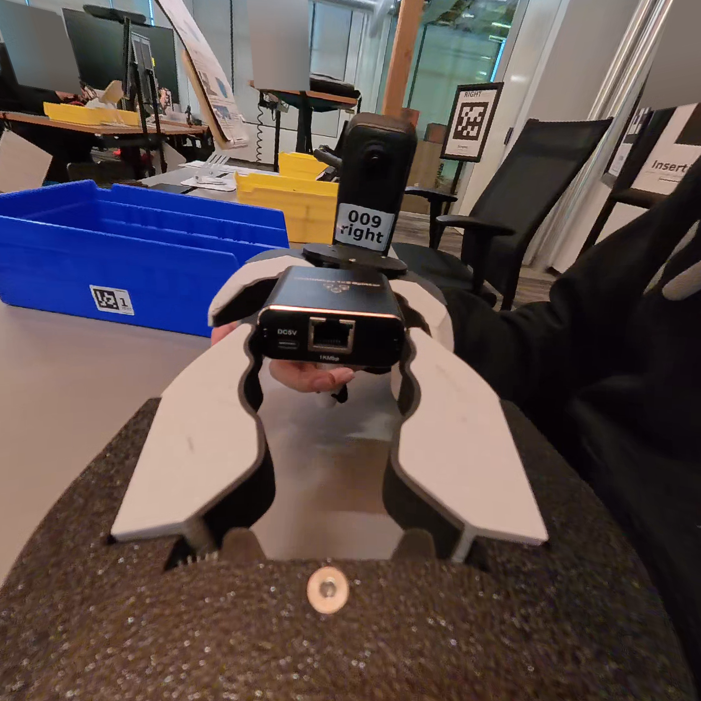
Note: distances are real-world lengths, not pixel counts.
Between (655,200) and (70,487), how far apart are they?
0.811 m

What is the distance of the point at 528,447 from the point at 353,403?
0.797 feet

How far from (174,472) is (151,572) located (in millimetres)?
19

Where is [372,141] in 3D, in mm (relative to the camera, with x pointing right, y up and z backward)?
(12, 126, -210)

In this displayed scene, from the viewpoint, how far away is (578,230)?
3370 millimetres

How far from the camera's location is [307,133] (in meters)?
2.518

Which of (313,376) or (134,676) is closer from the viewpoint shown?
(134,676)

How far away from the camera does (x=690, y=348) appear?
0.237 metres

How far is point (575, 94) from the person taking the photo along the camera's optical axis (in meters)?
3.275

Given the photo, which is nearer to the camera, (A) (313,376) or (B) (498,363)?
(A) (313,376)

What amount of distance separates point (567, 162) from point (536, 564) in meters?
1.395

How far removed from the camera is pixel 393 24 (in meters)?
5.099

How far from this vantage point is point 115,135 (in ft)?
8.998

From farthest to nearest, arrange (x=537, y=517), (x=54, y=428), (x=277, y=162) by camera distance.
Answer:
1. (x=277, y=162)
2. (x=54, y=428)
3. (x=537, y=517)

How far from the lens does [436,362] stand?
105 millimetres

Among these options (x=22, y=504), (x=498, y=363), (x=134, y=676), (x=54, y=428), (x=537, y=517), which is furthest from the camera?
(x=498, y=363)

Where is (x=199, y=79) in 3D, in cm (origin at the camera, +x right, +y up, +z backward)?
(-41.5, 73.5, -91.6)

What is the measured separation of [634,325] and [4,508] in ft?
1.500

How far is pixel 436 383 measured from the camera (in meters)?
0.097

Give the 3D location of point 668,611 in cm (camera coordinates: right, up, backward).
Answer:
(17.9, -14.8, -19.8)

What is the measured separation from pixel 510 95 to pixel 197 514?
16.478 feet

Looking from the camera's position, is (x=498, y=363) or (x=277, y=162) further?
(x=277, y=162)

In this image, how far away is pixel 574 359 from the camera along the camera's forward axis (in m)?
0.345
